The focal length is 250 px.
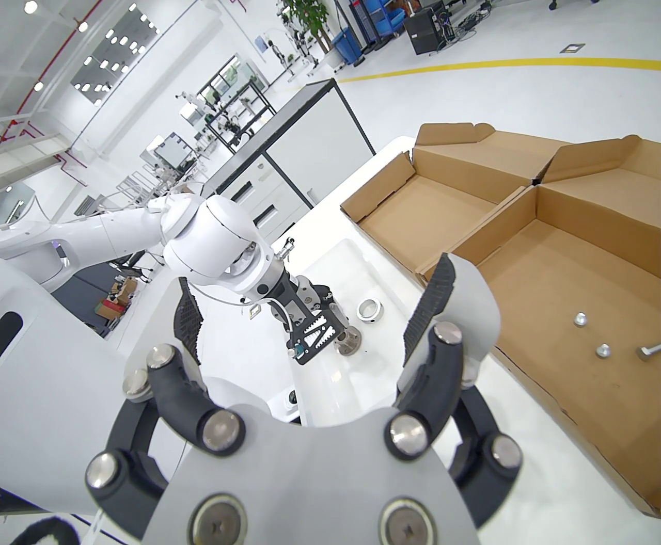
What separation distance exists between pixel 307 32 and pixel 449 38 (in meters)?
2.969

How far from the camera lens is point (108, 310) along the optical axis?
12.822 ft

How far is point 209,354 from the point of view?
1.928 meters

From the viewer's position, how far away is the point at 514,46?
188.5 centimetres

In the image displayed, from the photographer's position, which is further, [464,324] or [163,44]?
[163,44]

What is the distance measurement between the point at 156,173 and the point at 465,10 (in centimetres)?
576.2

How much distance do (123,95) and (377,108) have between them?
192.15 inches

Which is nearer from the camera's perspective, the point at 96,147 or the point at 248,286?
the point at 248,286

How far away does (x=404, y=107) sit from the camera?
8.014 ft

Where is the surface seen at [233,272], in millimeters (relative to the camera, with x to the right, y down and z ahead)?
(-111, 10, 335)

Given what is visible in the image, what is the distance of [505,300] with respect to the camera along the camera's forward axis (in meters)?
0.338

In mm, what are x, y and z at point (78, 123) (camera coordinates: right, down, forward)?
(-4619, -2794, 4605)

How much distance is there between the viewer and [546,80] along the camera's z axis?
4.754 feet

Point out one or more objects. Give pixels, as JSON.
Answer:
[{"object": "small fasteners", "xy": [602, 351]}]

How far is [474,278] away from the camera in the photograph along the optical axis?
83 mm

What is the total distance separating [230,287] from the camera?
0.335 meters

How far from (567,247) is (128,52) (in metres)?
6.640

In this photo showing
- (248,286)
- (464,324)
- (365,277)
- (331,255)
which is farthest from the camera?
(331,255)
